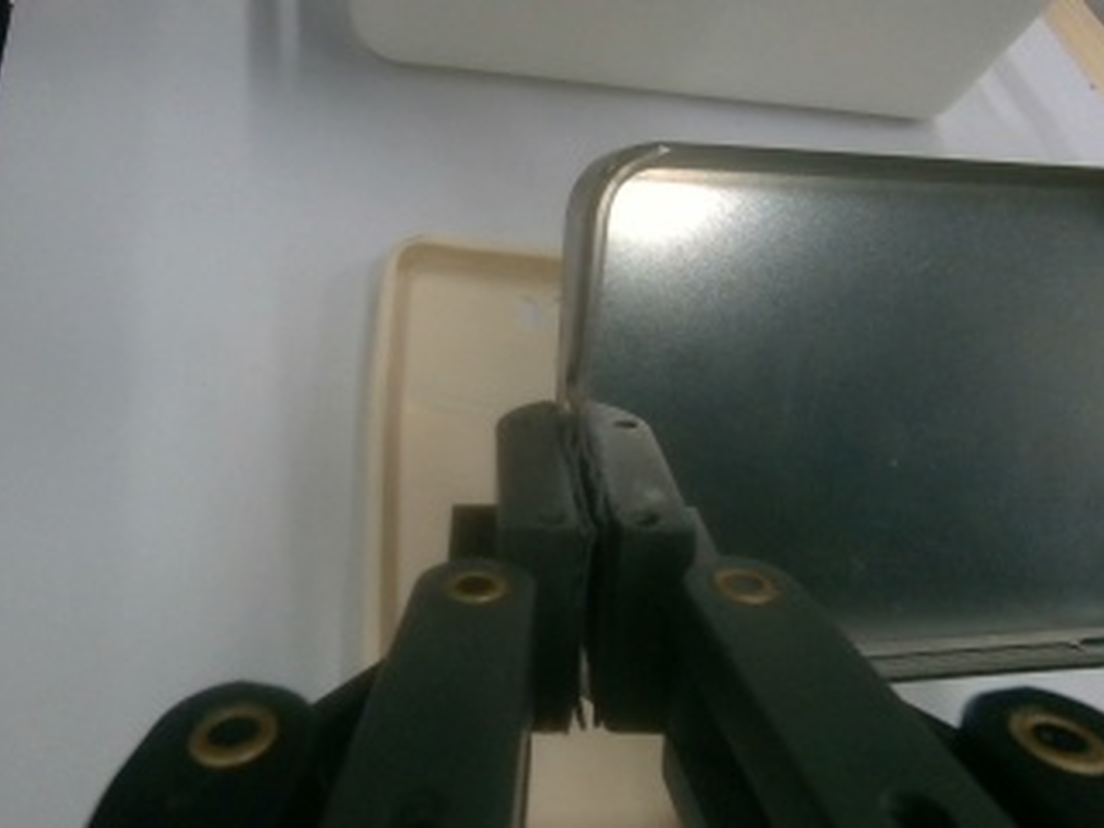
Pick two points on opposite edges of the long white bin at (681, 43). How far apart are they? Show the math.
True span ≈ 24.1 cm
Edges: (391, 60), (995, 60)
Span in pixels = 995 - 391 = 604 px
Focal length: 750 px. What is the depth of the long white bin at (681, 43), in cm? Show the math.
Depth = focal length · true span / span in pixels = 750 · 24.1 / 604 = 29.9 cm
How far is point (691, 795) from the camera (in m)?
0.070
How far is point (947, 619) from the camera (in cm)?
14.7
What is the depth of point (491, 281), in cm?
24.0
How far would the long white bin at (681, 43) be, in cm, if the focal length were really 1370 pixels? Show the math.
Depth = focal length · true span / span in pixels = 1370 · 24.1 / 604 = 54.7 cm
